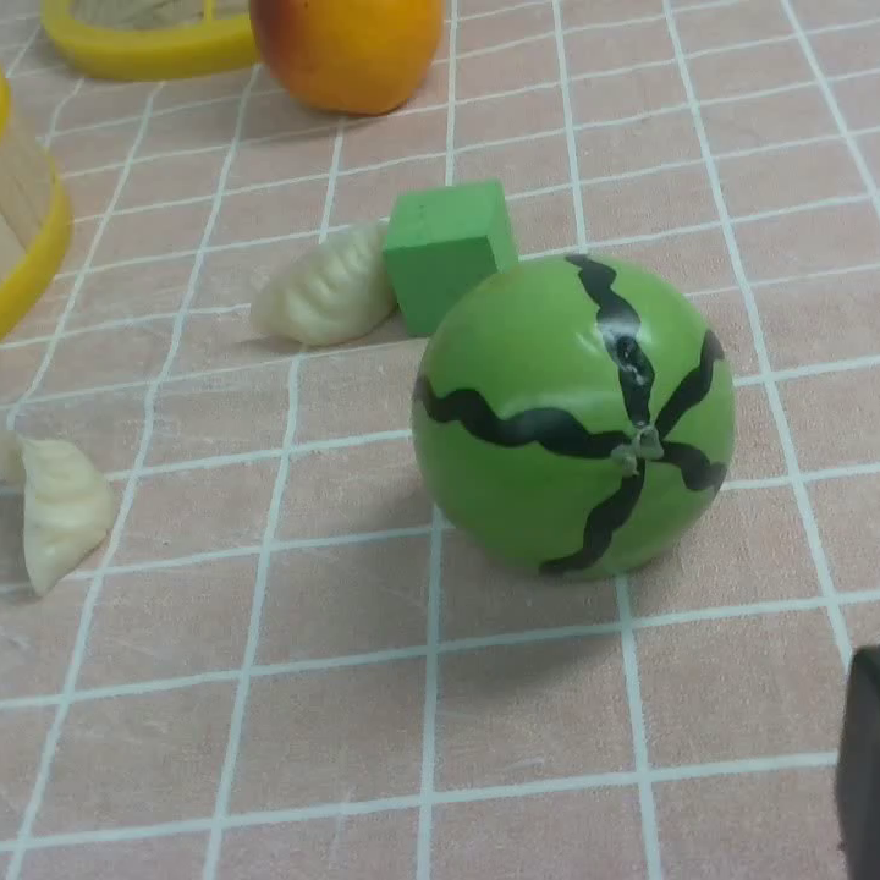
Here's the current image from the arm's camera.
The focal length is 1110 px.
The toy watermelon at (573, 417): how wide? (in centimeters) 7.4 centimeters, roughly.
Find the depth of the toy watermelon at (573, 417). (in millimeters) Roughly 233 millimeters from the viewpoint.
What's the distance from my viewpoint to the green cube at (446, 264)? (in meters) The camera is 0.355 meters from the green cube at (446, 264).
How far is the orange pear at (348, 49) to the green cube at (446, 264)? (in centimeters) Close to 15.2 centimeters.
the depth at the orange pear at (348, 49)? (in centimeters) That's 45.6 centimeters.
